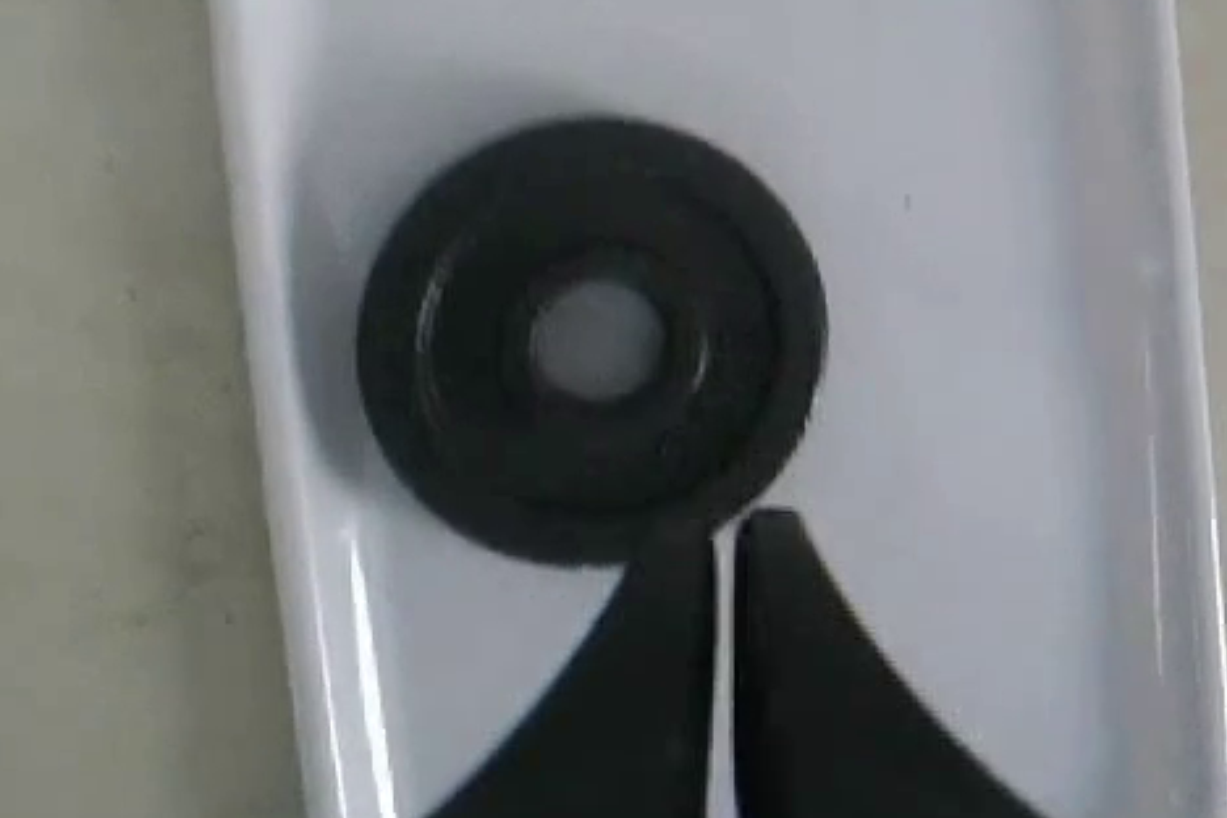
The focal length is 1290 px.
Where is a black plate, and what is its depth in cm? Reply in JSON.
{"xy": [588, 339], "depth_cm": 25.6}
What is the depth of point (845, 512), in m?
0.273
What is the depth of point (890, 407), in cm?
27.4
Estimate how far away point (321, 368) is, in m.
0.247
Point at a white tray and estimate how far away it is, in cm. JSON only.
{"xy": [1013, 205], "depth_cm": 27.9}
